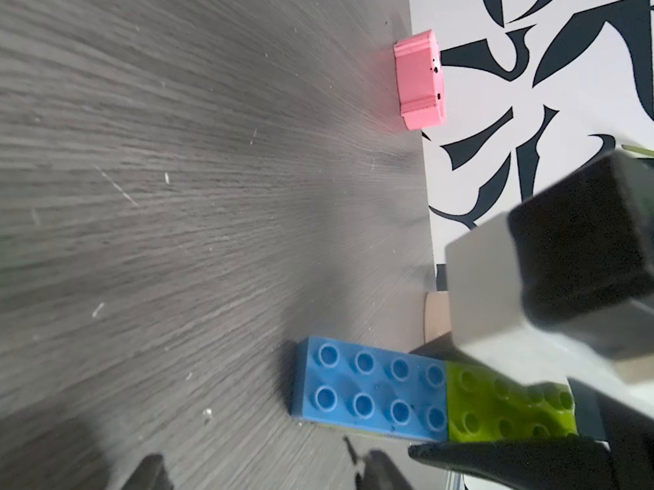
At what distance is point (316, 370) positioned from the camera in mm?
161

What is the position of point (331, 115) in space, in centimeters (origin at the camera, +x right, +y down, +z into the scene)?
(0.1, -7.7, 26.3)

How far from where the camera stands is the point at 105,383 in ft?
0.291

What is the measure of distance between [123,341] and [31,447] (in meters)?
0.028

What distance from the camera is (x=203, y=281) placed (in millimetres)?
126

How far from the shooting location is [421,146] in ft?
2.134

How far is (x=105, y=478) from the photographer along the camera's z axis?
0.087 metres

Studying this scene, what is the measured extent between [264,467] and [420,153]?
551 mm

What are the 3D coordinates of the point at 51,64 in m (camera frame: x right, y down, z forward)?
(-0.060, -0.037, 0.081)

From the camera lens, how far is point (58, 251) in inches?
3.13

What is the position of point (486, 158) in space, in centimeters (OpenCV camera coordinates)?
(24.5, -12.9, 70.8)

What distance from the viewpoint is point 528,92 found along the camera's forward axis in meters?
0.682

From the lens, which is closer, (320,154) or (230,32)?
(230,32)

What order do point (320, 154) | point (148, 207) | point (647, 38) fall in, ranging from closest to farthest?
point (148, 207)
point (320, 154)
point (647, 38)

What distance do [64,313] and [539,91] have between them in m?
0.736

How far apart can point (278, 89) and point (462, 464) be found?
6.49 inches

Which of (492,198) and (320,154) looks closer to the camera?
(320,154)

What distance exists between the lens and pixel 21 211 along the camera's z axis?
0.072m

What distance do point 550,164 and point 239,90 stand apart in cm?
63.8

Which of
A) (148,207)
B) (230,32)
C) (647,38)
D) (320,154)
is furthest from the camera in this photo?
(647,38)

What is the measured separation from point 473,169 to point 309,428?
0.605 meters

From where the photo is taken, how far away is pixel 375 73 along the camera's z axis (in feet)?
1.290
